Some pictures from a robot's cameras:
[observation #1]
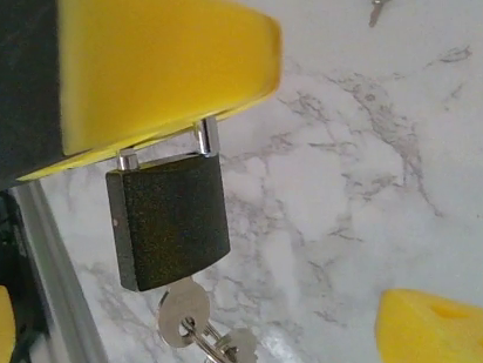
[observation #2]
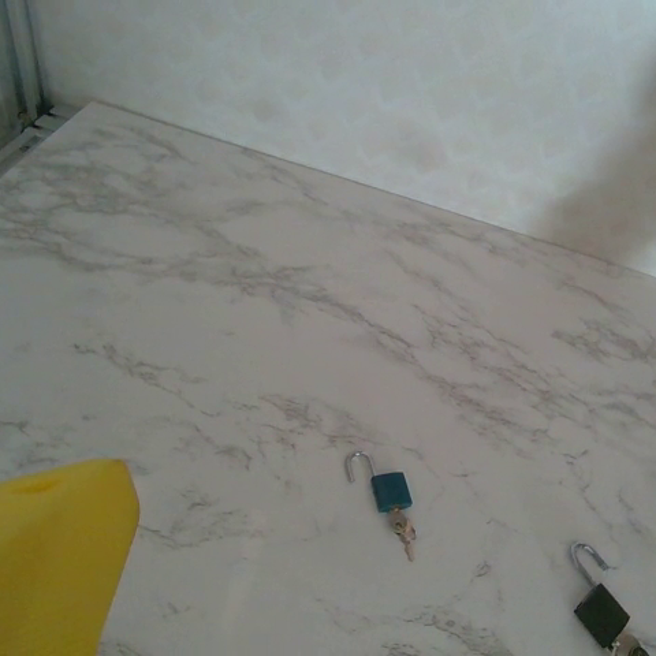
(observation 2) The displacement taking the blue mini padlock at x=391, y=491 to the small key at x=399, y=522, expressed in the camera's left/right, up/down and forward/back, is 0.006 metres to the right, 0.019 metres down and 0.008 metres back.
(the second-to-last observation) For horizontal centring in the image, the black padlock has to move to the right.
